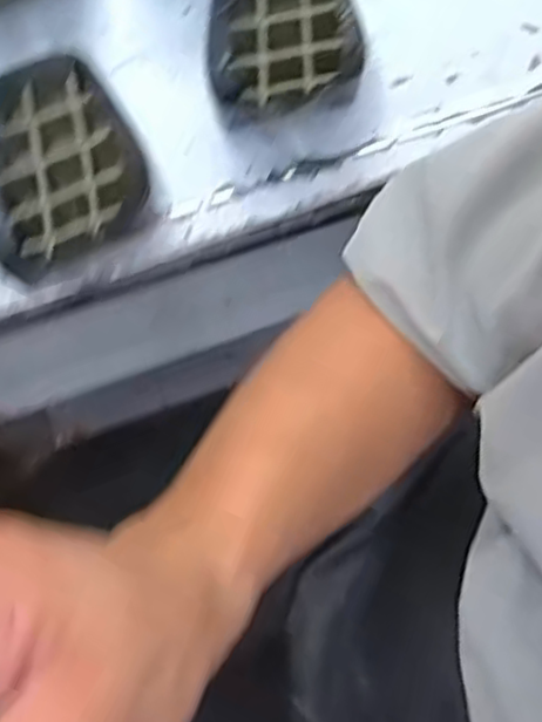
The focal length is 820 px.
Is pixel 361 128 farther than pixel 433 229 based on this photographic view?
Yes

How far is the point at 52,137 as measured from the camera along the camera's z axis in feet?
1.434

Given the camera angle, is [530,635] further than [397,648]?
No

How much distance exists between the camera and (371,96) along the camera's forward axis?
450mm

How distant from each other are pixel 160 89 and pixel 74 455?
1.132 feet

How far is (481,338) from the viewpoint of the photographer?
31.6 centimetres

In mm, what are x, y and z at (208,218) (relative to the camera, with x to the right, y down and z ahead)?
(-33, -76, 432)

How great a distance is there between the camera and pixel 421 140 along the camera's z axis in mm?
443

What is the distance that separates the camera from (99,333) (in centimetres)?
70.9

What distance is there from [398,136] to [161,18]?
151 millimetres

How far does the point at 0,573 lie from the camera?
0.613 feet

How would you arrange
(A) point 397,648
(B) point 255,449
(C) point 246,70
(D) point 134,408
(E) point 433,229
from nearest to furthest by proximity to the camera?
(B) point 255,449
(E) point 433,229
(C) point 246,70
(A) point 397,648
(D) point 134,408

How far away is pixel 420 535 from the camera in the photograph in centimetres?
51.4

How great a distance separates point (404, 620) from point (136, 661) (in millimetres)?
330

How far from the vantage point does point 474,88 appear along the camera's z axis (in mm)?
450

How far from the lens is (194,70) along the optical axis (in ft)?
1.470

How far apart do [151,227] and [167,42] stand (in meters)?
0.113

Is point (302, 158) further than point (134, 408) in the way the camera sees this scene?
No

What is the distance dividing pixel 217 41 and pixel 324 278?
12.56 inches

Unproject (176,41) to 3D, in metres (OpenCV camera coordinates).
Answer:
(-0.053, -0.180, 0.452)

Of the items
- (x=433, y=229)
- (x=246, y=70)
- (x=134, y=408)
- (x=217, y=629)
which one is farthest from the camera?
(x=134, y=408)

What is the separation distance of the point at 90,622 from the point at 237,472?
0.293 feet

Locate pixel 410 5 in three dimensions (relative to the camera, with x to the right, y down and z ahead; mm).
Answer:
(80, -204, 458)
